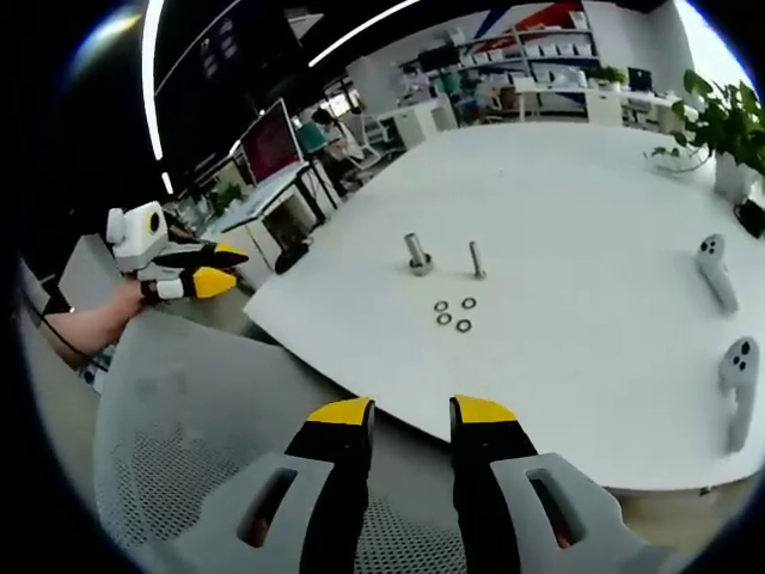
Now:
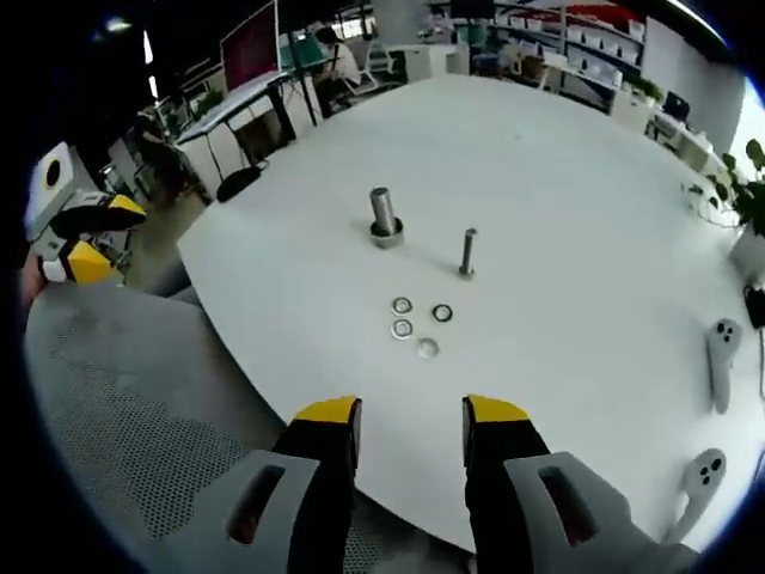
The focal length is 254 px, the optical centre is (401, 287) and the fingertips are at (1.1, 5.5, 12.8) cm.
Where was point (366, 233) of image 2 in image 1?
[406, 269]
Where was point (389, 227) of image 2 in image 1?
[421, 260]
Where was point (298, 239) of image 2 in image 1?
[355, 284]
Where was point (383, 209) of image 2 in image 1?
[415, 248]
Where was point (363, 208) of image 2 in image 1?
[401, 252]
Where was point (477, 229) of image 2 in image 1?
[478, 240]
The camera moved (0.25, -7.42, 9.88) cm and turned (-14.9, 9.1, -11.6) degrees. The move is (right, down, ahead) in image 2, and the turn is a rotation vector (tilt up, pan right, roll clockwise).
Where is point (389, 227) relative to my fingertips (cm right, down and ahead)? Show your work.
In image 1: (421, 260)
Lens distortion: small
Without the rotation = (421, 260) rotated by (14.9, -9.1, 11.6) degrees = (393, 191)
Parallax in y = 191 − 227 = -36 px
Pixels from centre = 191 − 287 = -96 px
Depth = (focal length × move down − pixels from centre × move ahead) ÷ parallax = (254 × (-7.42) − (-96) × 9.88) ÷ (-36) = (-1884.68 − (-948.48)) ÷ (-36) = -936.2 ÷ (-36) = 26.0 cm
Right of the camera = (x − centre x) × depth ÷ focal length = (389 − 401) × 26.0 ÷ 254 = -1.2 cm
Down from the camera = (y − centre y) × depth ÷ focal length = (227 − 287) × 26.0 ÷ 254 = -6.1 cm
Offset = (right, down, depth) − fingertips = (-1.2, -6.1, 26.0) − (1.1, 5.5, 12.8) = (-2.3, -11.6, 13.2) cm
Would the fingertips close on that exact spot? no
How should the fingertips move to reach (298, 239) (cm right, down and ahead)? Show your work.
In image 1: (355, 284)
Lens distortion: too large to triangulate
Depth ≈ 30.3 cm
Right of the camera ≈ -13.3 cm
Down from the camera ≈ -6.1 cm
Offset = (right, down, depth) − fingertips = (-13.3, -6.1, 30.3) − (1.1, 5.5, 12.8) = (-14.4, -11.6, 17.5) cm
Would the fingertips close on that exact spot? no
